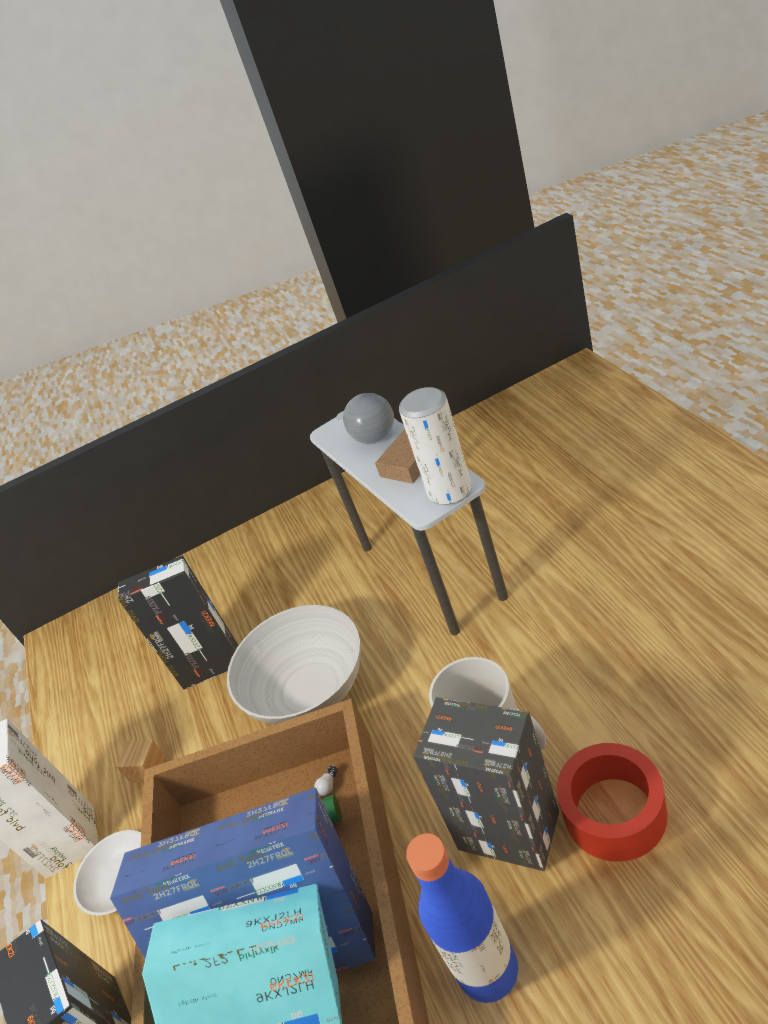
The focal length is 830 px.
Input: Depth-wise, which is further back, the box at <245, 964> or the bulb?
Output: bulb
Input: Tell me if the roll of tape would slide into a 7.8 centimetres opening without touching the sides.
Output: No.
